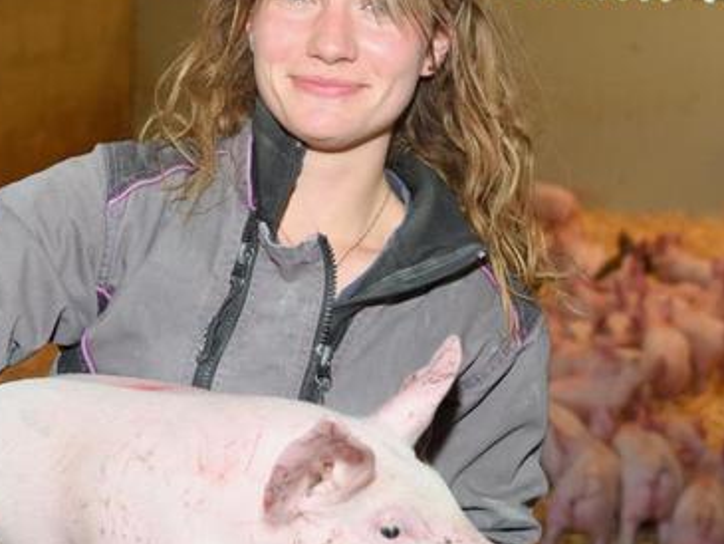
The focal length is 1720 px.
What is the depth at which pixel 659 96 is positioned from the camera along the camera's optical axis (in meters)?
9.03

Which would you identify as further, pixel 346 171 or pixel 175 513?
pixel 346 171

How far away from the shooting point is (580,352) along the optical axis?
6.01 metres

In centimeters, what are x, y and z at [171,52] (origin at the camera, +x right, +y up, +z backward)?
(-106, 122, -961)

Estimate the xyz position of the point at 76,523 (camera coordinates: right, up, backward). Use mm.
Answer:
(-275, -241, -1636)

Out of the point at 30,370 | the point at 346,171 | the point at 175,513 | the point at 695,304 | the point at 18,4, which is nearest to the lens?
the point at 175,513

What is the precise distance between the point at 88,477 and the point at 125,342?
27cm

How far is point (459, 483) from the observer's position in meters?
1.97

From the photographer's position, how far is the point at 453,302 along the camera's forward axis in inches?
76.6

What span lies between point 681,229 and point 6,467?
728 cm

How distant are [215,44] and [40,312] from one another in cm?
40

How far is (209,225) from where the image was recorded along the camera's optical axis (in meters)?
1.88

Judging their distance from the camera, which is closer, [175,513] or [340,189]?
[175,513]

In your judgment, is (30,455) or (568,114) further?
(568,114)

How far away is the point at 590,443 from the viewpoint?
506cm

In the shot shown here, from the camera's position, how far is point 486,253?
197 centimetres

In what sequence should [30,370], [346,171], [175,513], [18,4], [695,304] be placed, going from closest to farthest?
[175,513] < [346,171] < [30,370] < [695,304] < [18,4]

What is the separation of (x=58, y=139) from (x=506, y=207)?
23.4 ft

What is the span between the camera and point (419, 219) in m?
1.92

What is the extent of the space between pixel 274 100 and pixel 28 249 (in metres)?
0.30

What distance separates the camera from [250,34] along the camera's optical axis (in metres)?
1.90

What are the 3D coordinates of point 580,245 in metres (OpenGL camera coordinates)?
(1.00, 0.12, -7.87)

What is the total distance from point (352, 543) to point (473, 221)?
1.93 ft
